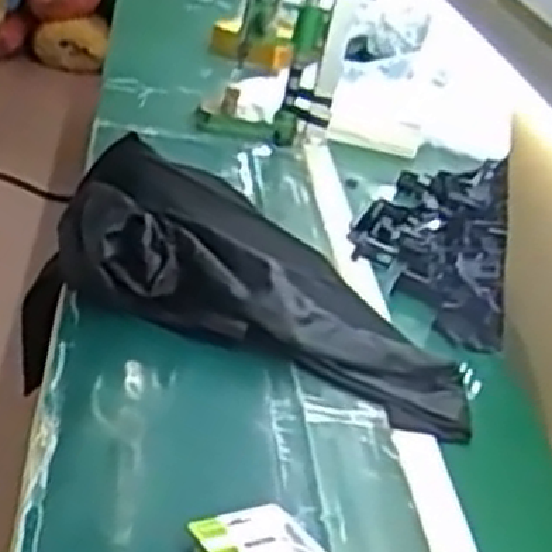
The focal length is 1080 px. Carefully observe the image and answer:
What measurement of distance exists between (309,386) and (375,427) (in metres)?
0.098

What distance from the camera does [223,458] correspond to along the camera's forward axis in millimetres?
1152

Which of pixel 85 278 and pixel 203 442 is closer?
pixel 203 442

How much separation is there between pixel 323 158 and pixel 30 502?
1.147 metres

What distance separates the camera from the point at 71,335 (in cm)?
128.1

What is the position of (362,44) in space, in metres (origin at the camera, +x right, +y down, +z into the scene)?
(0.201, -0.545, 2.676)

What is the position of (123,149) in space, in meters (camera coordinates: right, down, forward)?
(-0.200, -0.165, 1.432)

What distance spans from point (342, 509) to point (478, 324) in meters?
0.480

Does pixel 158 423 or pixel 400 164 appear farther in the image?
pixel 400 164

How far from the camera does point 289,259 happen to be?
1.406 meters

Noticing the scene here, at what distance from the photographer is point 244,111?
2200 mm

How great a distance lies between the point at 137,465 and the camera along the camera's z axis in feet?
3.555

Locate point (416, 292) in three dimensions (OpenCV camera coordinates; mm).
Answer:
(200, 25, 1589)

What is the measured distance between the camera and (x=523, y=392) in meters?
1.426

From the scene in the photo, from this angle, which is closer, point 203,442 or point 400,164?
point 203,442

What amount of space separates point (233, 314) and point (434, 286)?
375 millimetres

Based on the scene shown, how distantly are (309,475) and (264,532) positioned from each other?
168mm

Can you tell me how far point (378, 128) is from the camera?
228.1 cm

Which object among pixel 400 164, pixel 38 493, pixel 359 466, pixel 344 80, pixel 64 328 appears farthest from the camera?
pixel 344 80

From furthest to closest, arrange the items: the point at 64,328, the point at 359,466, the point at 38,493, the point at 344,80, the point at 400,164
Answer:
1. the point at 344,80
2. the point at 400,164
3. the point at 64,328
4. the point at 359,466
5. the point at 38,493

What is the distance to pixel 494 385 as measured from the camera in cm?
148.0

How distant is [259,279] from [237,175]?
50.7 cm

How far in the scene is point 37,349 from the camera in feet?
4.741
